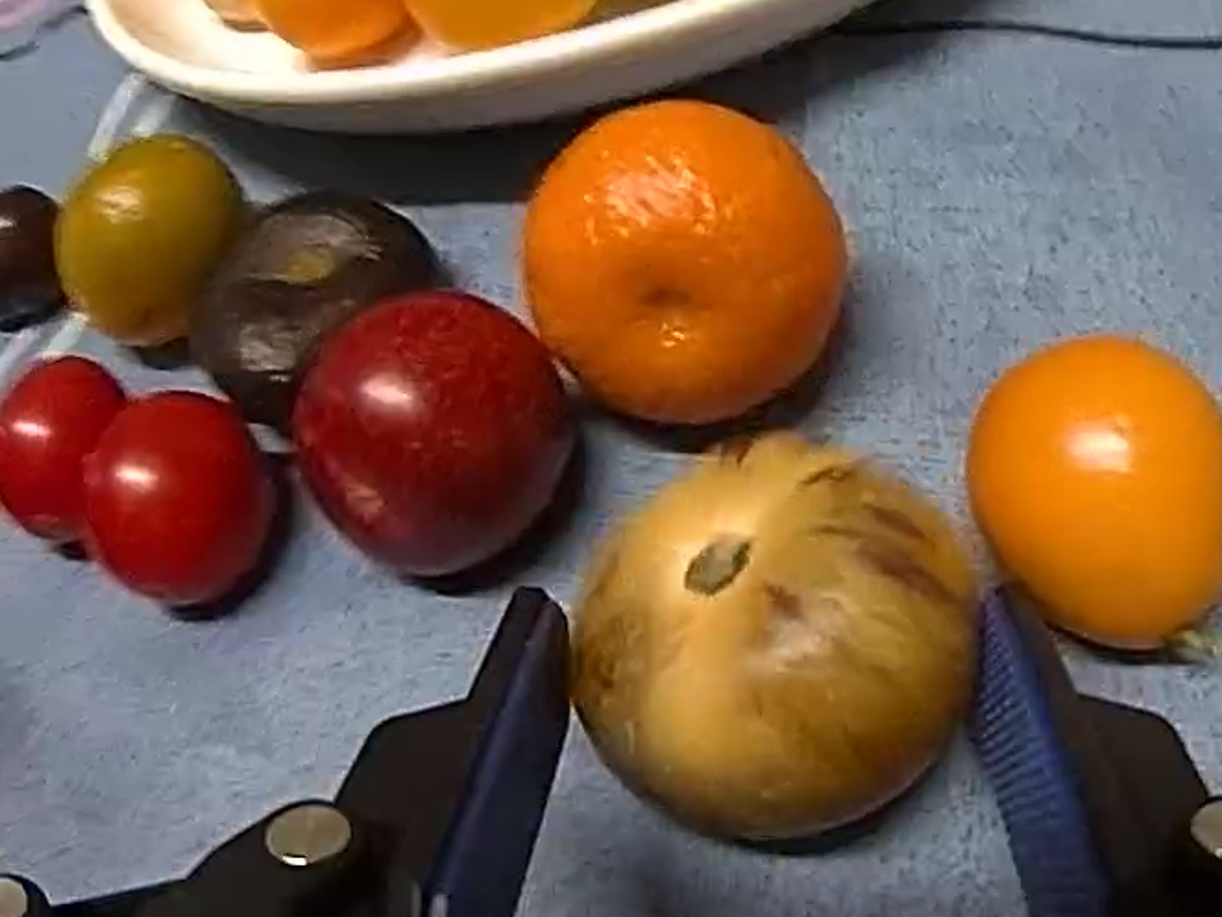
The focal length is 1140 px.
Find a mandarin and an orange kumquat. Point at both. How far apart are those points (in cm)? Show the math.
Mandarin: at (684, 261), depth ~ 14.5 cm
Orange kumquat: at (1100, 487), depth ~ 12.3 cm
Offset in the image plane ~ 5.5 cm
Depth offset = 14.5 - 12.3 = 2.2 cm
Distance = sqrt(offset in the image plane**2 + depth offset**2) = sqrt(5.5**2 + 2.2**2) = 5.9 cm
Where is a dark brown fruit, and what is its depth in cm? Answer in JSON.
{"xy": [304, 276], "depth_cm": 17.4}
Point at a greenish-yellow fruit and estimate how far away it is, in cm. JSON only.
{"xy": [146, 235], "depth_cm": 17.8}
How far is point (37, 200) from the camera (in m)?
0.206
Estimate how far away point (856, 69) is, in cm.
21.4
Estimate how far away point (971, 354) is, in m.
0.171
